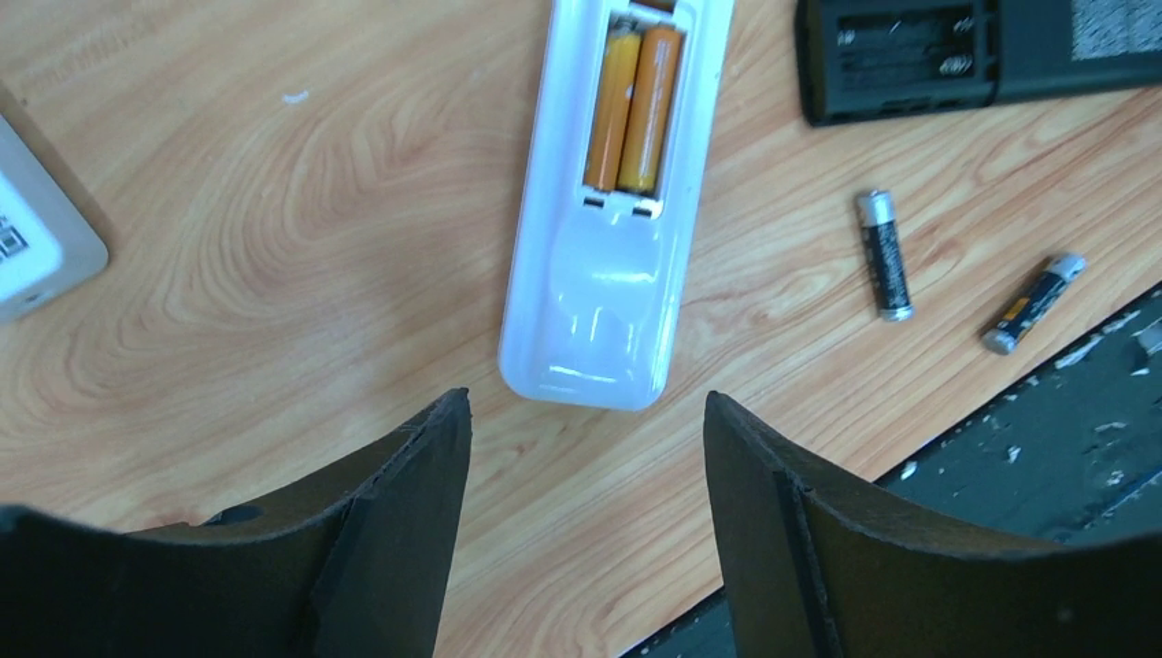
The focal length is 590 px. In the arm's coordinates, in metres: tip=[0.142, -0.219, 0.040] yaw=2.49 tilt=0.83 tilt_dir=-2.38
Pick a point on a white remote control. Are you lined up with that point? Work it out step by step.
White remote control: at (610, 262)
Going straight down, the gripper lands at: (570, 386)
Offset right in the image ≈ 0.010 m
Offset up in the image ≈ 0.036 m
Image right, in the arm's axes = (cos(yaw), sin(yaw)) = (cos(2.49), sin(2.49)) = (-0.795, 0.606)
Image up, in the arm's axes = (-sin(yaw), cos(yaw)) = (-0.606, -0.795)
Move = offset right × image right + offset up × image up = 0.010 × (-0.795, 0.606) + 0.036 × (-0.606, -0.795) = (-0.030, -0.023) m
New position = tip + move = (0.142, -0.219) + (-0.030, -0.023) = (0.112, -0.242) m
Distance to move = √((-0.030)² + (-0.023)²) = 0.038 m
Lined up (within 0.02 m)? 0.038 ≥ 0.02, so no
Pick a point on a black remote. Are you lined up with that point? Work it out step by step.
Black remote: at (959, 47)
Going straight down, the gripper lands at: (570, 386)
Offset right in the image ≈ 0.122 m
Offset up in the image ≈ 0.107 m
Image right, in the arm's axes = (cos(yaw), sin(yaw)) = (cos(2.49), sin(2.49)) = (-0.795, 0.606)
Image up, in the arm's axes = (-sin(yaw), cos(yaw)) = (-0.606, -0.795)
Move = offset right × image right + offset up × image up = 0.122 × (-0.795, 0.606) + 0.107 × (-0.606, -0.795) = (-0.162, -0.011) m
New position = tip + move = (0.142, -0.219) + (-0.162, -0.011) = (-0.020, -0.230) m
Distance to move = √((-0.162)² + (-0.011)²) = 0.162 m
Lined up (within 0.02 m)? 0.162 ≥ 0.02, so no
